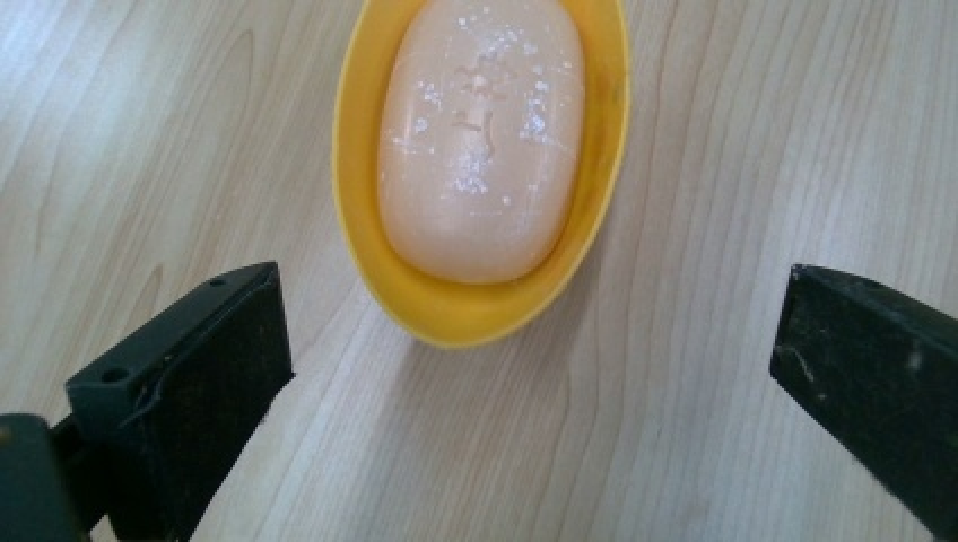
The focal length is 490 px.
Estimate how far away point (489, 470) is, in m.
0.166
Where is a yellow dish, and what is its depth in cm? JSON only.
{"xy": [457, 315], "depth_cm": 13.2}
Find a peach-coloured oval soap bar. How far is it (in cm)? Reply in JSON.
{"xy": [480, 134], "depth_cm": 13.0}
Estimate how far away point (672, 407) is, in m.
0.168
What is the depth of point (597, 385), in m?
0.169
